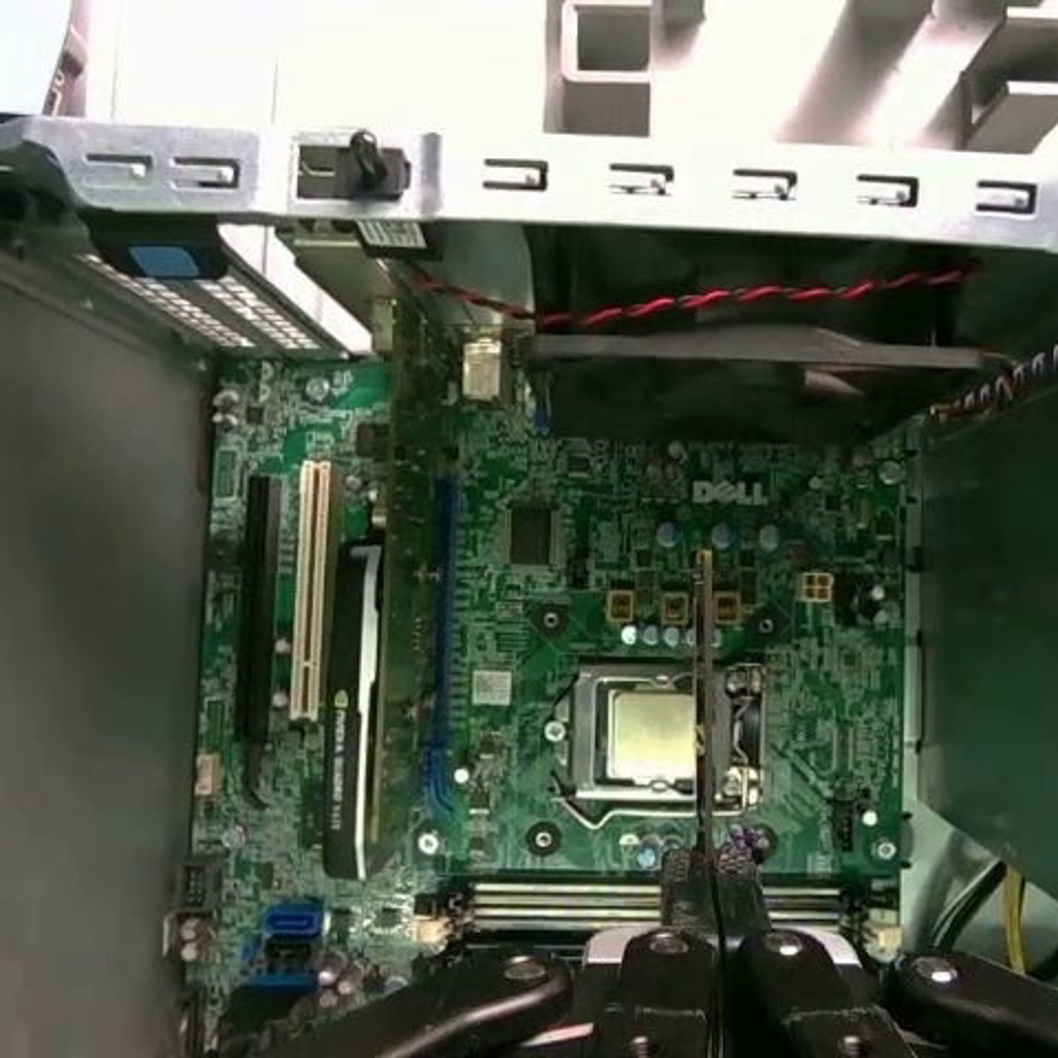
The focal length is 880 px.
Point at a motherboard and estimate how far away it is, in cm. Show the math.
Pixel: (448, 737)
Endpoints: (204, 682), (901, 691)
Apparent span = sqrt((901 - 204)^2 + (691 - 682)^2) = 697 px
Real span: about 24.2 cm
Depth = focal length * real span / apparent span = 880 * 24.2 / 697 = 30.6 cm
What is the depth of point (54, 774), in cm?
22.9
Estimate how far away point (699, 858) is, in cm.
15.5
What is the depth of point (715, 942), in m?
0.120
